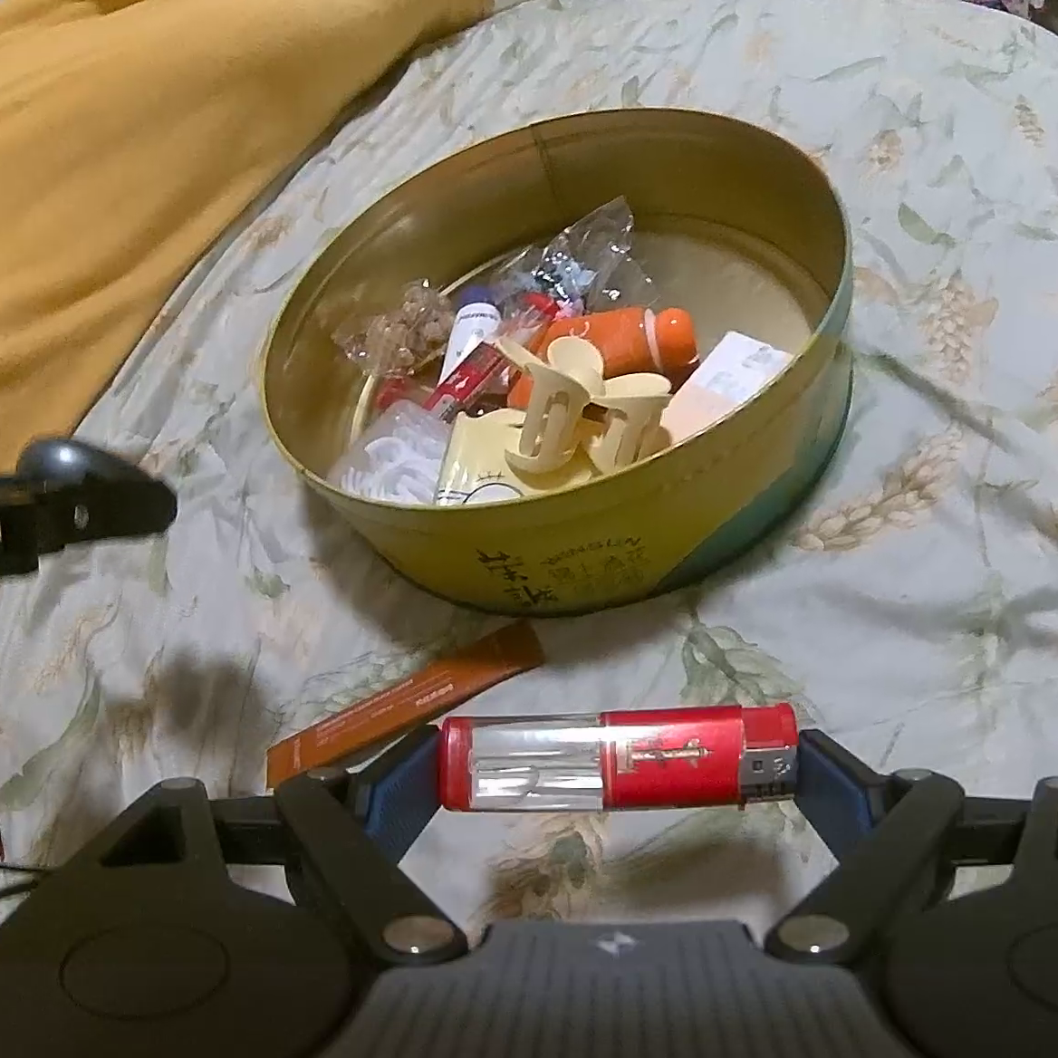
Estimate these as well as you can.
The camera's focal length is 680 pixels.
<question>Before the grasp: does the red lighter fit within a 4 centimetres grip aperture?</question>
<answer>yes</answer>
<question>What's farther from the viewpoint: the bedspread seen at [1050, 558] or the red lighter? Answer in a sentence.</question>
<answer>It would be the bedspread.</answer>
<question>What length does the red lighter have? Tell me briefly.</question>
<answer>Looks like 7.0 centimetres.</answer>
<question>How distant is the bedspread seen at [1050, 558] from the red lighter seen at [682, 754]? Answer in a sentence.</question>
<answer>It comes to 18.5 centimetres.</answer>
